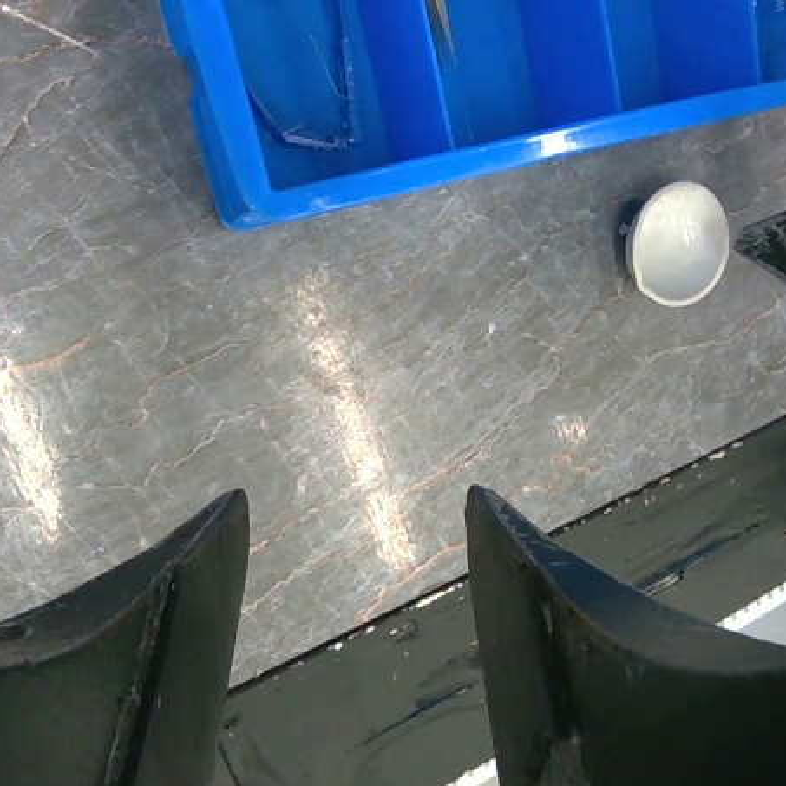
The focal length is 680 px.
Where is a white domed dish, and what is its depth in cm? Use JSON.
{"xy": [679, 243], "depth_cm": 37.0}
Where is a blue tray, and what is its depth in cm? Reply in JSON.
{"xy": [332, 104], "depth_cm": 30.6}
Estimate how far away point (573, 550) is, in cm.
39.6
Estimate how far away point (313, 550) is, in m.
0.342
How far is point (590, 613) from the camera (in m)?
0.080
